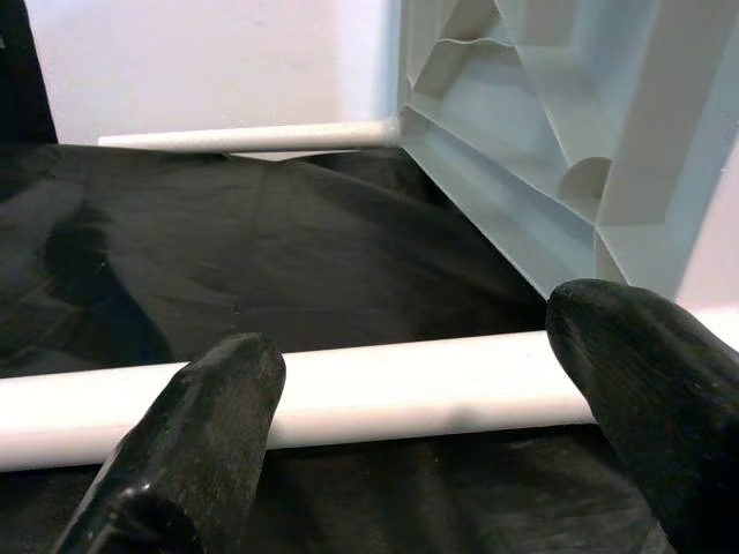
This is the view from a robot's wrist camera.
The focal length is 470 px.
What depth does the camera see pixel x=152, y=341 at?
0.212 metres.

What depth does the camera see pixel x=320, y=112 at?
0.551 metres.

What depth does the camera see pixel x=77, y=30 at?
0.489 metres.

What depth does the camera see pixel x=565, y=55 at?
0.227 metres.

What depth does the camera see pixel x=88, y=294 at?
0.241 metres.

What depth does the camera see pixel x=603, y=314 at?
0.081 metres.

